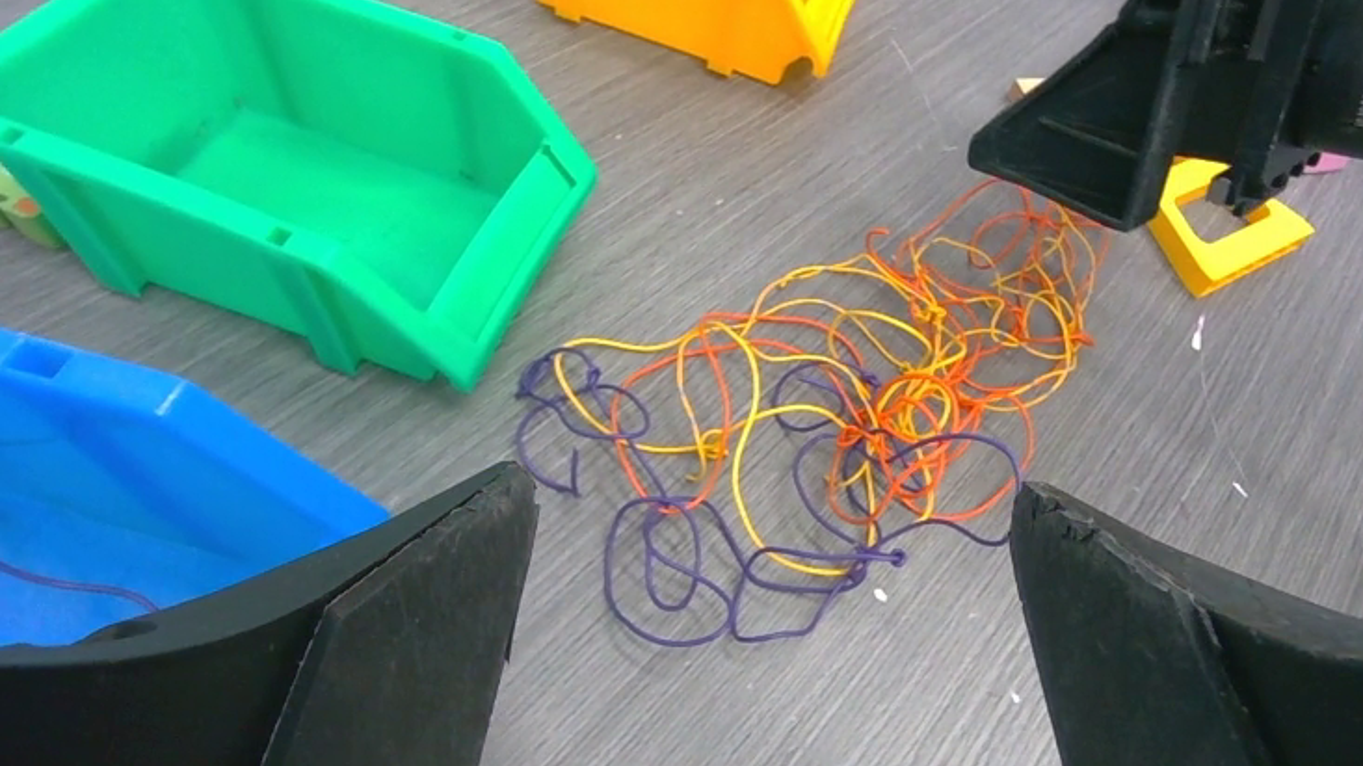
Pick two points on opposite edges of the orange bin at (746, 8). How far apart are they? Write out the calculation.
True size ≈ 15.6 cm
Edges: (564, 17), (846, 17)
Size in pixels = 846 − 564 = 282 px
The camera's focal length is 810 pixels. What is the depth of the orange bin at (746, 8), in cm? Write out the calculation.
Depth = focal length × true size ÷ size in pixels = 810 × 15.6 ÷ 282 = 44.8 cm
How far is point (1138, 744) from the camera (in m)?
0.096
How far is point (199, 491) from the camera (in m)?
0.216
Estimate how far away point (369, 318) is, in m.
0.280
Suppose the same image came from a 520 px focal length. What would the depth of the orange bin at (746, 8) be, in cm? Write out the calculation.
Depth = focal length × true size ÷ size in pixels = 520 × 15.6 ÷ 282 = 28.8 cm
